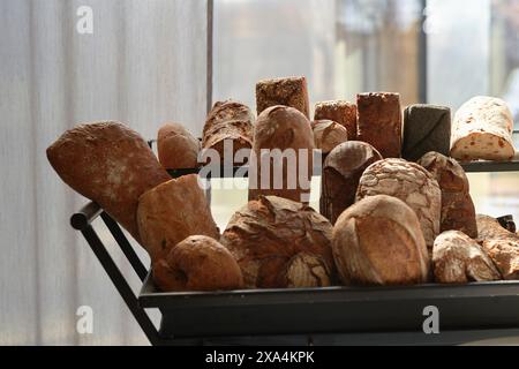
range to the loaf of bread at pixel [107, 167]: 2.40 m
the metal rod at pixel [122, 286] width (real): 0.02 m
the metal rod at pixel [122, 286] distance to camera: 2.20 m
